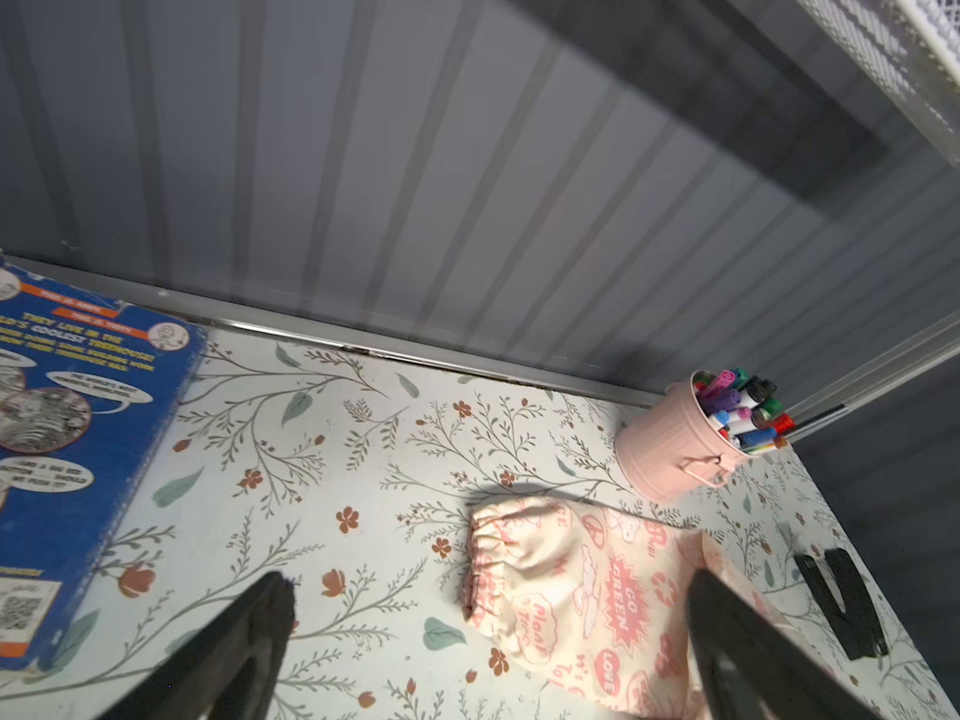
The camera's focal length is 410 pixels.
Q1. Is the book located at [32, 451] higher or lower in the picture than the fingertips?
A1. Higher

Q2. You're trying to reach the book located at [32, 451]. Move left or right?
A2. Left

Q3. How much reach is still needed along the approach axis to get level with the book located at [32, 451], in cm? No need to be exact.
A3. 11 centimeters

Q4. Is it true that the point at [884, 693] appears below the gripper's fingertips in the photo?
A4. Yes

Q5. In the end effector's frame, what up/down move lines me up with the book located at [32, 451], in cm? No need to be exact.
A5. Down by 5 centimeters

